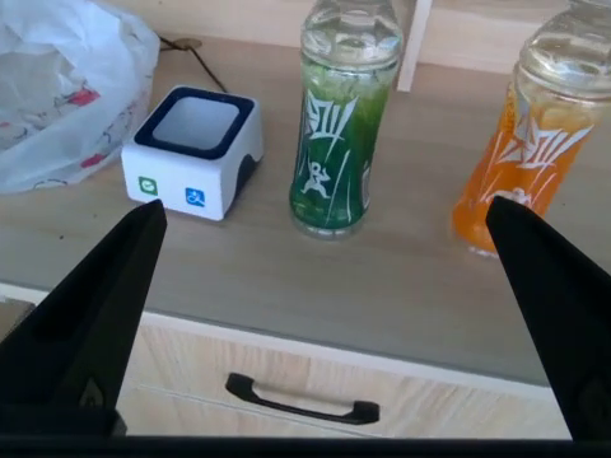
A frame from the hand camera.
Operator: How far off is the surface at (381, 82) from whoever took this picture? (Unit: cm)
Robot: Close to 27.2 centimeters.
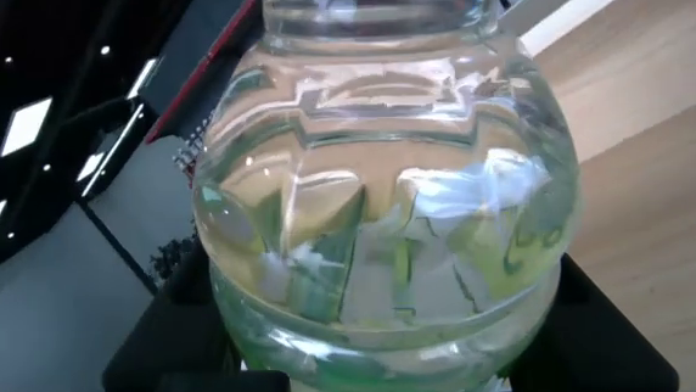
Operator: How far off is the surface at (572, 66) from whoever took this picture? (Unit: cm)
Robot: Close to 39.4 centimeters.
